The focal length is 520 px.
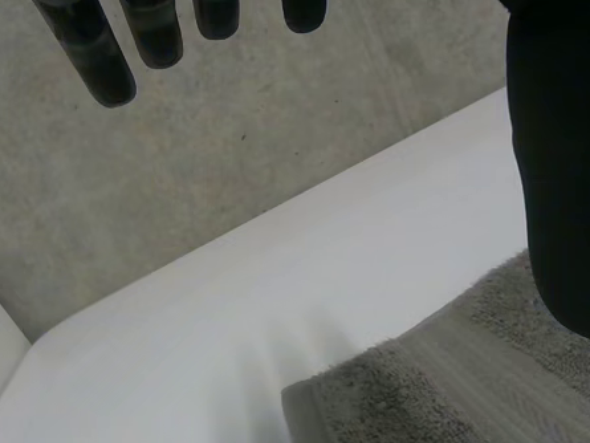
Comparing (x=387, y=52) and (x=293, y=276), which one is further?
(x=387, y=52)

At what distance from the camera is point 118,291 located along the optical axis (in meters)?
0.680

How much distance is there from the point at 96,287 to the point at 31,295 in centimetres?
7.7

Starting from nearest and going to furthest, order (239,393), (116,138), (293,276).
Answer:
1. (239,393)
2. (293,276)
3. (116,138)

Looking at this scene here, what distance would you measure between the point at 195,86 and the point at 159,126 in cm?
6.6

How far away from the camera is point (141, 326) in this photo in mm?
534

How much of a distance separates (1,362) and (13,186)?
0.668ft

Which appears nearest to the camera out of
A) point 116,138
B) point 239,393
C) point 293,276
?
point 239,393

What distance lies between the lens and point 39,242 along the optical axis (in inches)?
25.68

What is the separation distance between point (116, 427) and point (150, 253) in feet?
1.082

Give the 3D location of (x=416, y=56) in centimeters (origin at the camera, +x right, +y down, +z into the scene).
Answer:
(16.6, -22.4, 70.0)

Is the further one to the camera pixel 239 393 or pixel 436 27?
pixel 436 27

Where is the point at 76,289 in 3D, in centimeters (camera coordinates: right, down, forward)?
(-27.8, 8.7, 67.5)

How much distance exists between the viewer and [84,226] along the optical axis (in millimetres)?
660

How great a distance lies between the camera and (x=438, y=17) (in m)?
0.694

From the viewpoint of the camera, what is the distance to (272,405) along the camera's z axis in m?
0.319

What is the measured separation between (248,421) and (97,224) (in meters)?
0.427

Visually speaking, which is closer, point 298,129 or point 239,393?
point 239,393

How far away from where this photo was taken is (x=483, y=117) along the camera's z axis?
646 millimetres

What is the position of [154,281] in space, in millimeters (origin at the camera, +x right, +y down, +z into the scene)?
(-173, 75, 650)

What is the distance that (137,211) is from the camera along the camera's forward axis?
0.670 meters

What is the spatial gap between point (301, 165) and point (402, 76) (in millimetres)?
183

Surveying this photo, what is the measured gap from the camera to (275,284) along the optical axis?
48.1cm
